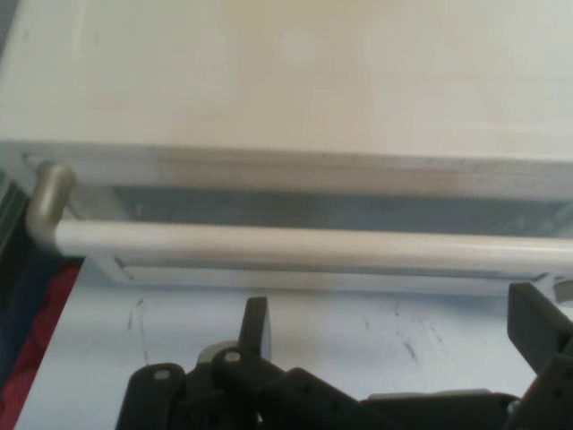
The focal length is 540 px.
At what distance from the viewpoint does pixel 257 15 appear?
0.349 metres

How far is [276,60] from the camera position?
0.337m

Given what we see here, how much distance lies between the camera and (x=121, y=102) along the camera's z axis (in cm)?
32.3

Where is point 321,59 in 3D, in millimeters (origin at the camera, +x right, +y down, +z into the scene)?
(22, -97, 338)

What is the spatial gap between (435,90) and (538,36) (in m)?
0.083

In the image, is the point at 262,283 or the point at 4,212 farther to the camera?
the point at 4,212

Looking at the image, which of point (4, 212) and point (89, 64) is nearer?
point (89, 64)

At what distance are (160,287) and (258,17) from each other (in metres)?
0.312

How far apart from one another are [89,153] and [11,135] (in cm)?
4.4

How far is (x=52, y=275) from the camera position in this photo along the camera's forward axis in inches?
29.01

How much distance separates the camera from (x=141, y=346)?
0.531 meters

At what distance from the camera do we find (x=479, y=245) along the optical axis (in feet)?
1.039

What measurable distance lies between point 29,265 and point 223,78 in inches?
19.29

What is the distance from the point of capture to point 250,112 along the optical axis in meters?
0.323

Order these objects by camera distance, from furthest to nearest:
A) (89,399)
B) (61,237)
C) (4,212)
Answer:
(4,212) > (89,399) > (61,237)

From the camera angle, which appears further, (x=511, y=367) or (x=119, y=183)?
(x=511, y=367)

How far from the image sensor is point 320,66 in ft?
1.103

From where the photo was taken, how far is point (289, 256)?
0.321 m

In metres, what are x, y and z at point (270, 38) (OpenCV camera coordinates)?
(-0.010, -0.111, 0.343)

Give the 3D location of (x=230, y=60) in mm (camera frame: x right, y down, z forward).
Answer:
(-35, -95, 336)

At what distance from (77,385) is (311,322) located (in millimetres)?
231

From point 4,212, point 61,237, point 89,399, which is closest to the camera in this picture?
point 61,237

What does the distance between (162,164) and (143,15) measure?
0.098 meters
